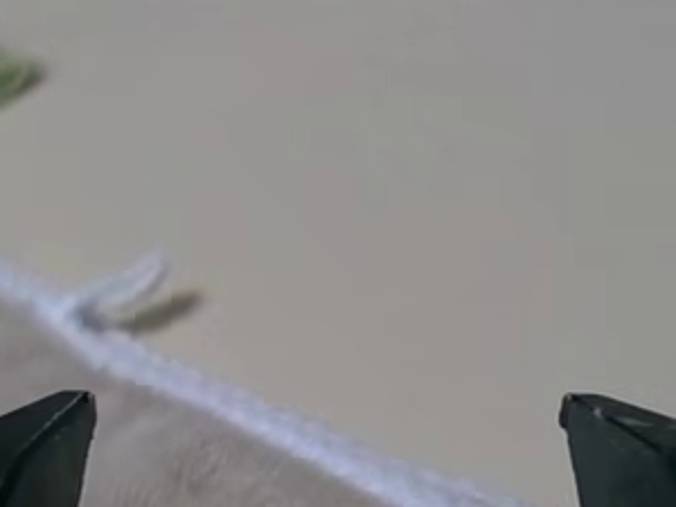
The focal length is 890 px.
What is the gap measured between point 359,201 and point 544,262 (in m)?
0.082

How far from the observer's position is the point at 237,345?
290 millimetres

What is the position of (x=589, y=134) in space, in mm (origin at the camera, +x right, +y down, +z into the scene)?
(92, -43, 349)

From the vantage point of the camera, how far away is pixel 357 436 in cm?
24.7

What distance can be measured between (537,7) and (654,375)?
0.255 metres

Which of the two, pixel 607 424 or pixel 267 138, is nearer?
pixel 607 424

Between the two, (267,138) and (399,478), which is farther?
(267,138)

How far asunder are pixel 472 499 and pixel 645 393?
2.18 inches

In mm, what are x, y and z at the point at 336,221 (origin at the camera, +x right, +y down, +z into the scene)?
(-1, -11, 339)

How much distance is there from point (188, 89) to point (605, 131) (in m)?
0.226

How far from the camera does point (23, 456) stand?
101 mm

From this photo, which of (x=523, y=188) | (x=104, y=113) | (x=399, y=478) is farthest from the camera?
(x=104, y=113)

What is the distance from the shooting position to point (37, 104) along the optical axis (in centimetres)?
51.9

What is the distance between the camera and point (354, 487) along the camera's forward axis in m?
0.232

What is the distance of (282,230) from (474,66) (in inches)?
5.28

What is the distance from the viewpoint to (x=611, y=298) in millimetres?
272

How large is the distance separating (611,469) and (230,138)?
0.329 metres

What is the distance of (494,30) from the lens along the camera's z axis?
44.2 cm

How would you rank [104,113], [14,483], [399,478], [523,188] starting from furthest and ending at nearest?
[104,113]
[523,188]
[399,478]
[14,483]

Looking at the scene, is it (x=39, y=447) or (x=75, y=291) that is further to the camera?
(x=75, y=291)

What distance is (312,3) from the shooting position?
1.759 ft

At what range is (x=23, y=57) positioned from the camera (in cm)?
59.3

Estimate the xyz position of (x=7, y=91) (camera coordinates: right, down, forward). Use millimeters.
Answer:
(-206, -101, 546)
